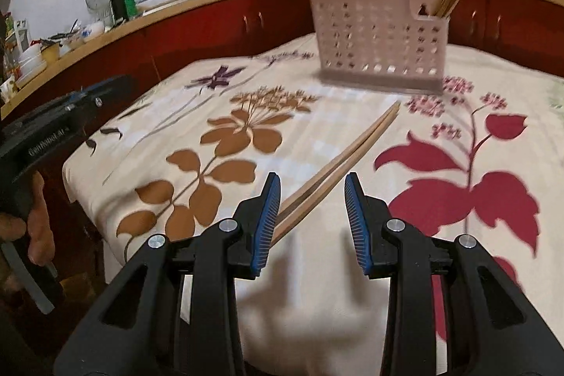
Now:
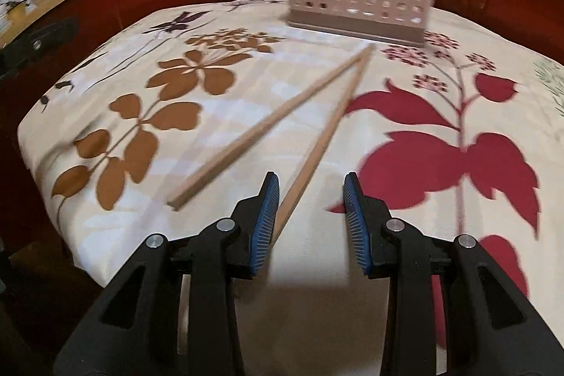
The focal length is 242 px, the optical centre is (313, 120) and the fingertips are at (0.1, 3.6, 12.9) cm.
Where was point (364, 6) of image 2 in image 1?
[387, 63]
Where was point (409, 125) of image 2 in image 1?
[426, 173]
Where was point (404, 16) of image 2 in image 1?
[422, 69]
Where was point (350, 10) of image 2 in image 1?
[374, 68]
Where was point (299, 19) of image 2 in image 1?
[330, 77]
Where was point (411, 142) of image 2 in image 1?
[427, 187]
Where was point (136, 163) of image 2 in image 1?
[202, 210]
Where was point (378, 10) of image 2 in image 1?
[399, 66]
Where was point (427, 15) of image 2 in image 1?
[443, 64]
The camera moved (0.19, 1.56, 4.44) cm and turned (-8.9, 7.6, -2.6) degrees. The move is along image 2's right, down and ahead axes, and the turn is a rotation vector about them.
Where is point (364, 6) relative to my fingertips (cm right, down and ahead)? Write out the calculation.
In image 1: (387, 63)
Lens distortion: too large to triangulate
Depth ≈ 25.3 cm
Right of the camera ≈ 6.0 cm
Down from the camera ≈ -13.2 cm
From the fingertips = (right, down, depth) − fingertips = (6.0, -13.2, 25.3) − (0.1, 3.6, 12.9) = (5.9, -16.8, 12.4) cm
Between the fingers? no
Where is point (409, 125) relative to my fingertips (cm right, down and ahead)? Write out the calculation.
In image 1: (426, 173)
Lens distortion: too large to triangulate
Depth ≈ 16.4 cm
Right of the camera ≈ 6.9 cm
Down from the camera ≈ 0.4 cm
From the fingertips = (right, down, depth) − fingertips = (6.9, 0.4, 16.4) − (0.1, 3.6, 12.9) = (6.8, -3.2, 3.5) cm
Between the fingers? no
